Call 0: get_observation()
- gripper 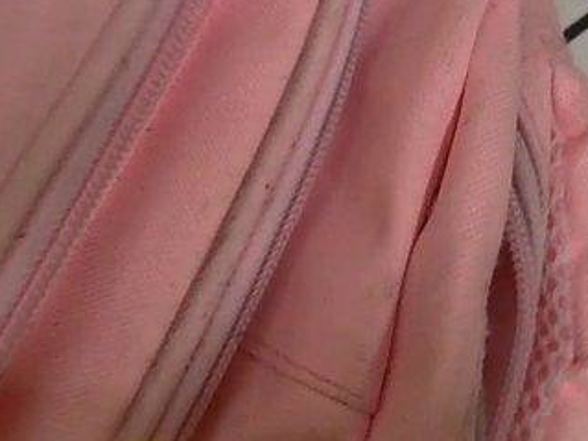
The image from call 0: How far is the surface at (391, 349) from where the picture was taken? 10.9 centimeters
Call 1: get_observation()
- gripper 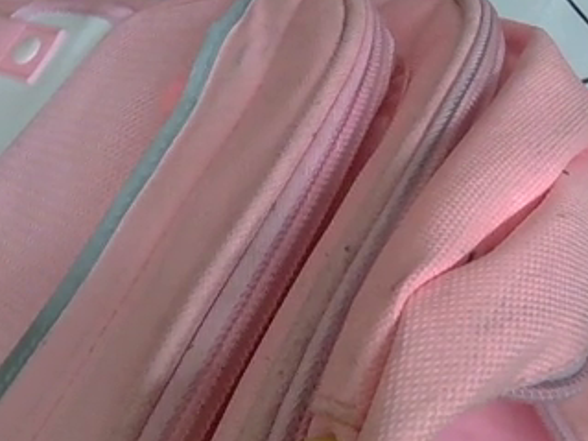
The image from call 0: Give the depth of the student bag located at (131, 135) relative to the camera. 11.5 centimeters
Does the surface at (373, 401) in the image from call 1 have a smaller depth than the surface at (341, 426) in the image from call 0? yes
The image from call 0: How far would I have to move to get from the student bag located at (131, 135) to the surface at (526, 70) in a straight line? 6.6 centimeters
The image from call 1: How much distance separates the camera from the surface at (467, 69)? 12.0 centimeters
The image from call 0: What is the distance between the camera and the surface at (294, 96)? 11.8 centimeters
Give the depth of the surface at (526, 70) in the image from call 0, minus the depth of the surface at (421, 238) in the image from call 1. 2.5 centimeters
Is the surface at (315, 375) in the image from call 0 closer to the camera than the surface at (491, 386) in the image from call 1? no
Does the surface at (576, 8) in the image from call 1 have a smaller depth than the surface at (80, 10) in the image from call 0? no
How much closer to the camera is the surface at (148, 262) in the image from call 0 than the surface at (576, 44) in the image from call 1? 36.9 centimeters
